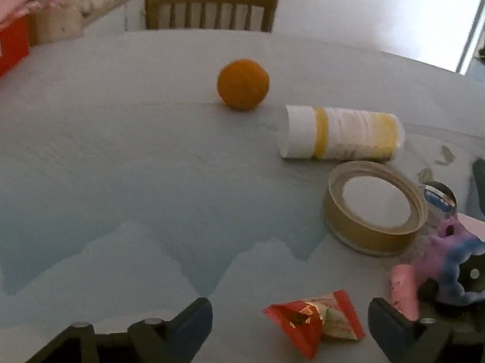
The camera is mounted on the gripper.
**To tow the tape roll at column 365, row 216 closer to the centre of the photo, which side of it should the rope be tied to, left or right? Format: JSON**
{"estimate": "left"}

**Using the usual image convention with the origin at the top-left corner, which has a greater row index: the tape roll at column 365, row 216 or the snack wrapper at column 306, row 321? Format: JSON**
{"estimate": "the snack wrapper"}

